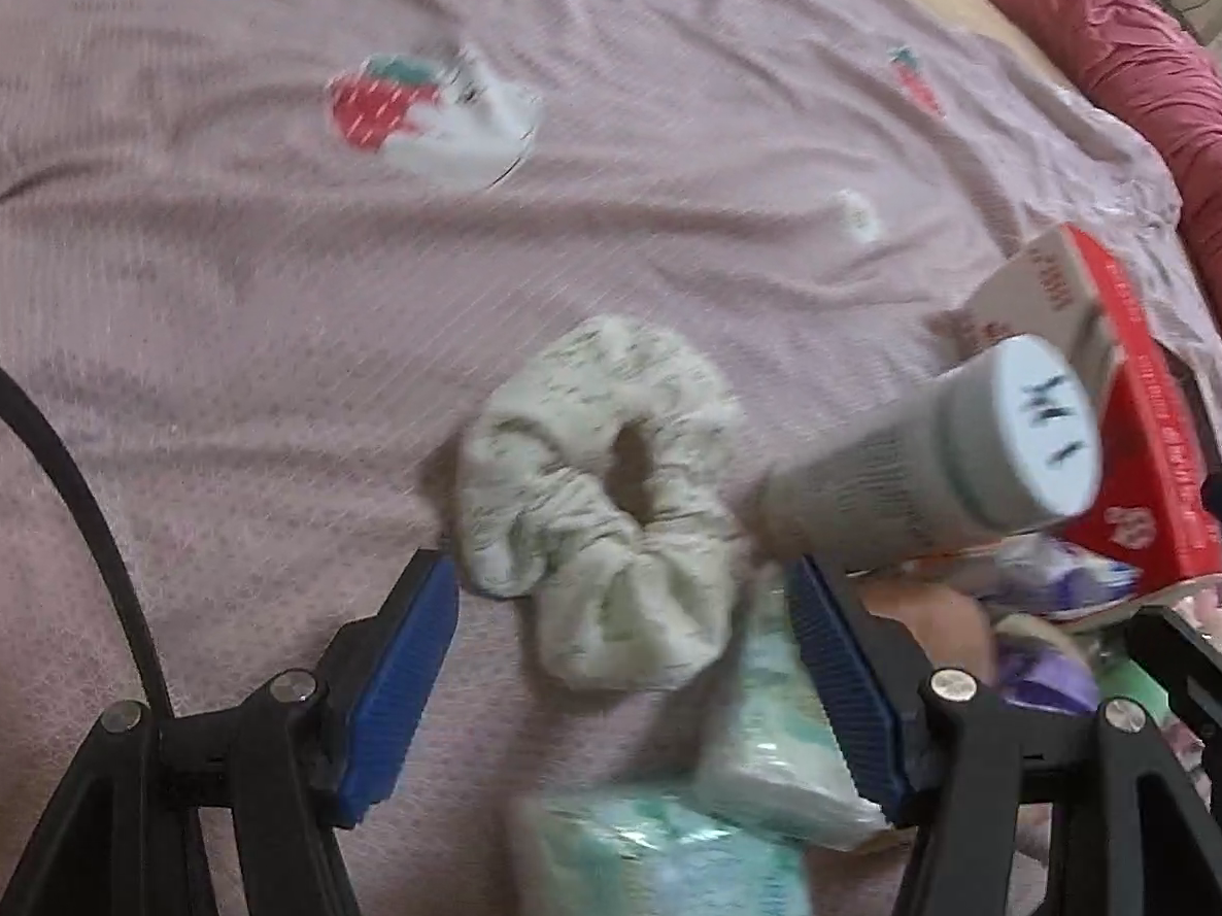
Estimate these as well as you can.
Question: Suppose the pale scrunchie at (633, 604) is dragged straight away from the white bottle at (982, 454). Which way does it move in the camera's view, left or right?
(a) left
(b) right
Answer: (a) left

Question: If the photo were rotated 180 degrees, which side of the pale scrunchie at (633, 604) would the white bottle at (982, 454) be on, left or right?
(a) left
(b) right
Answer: (a) left

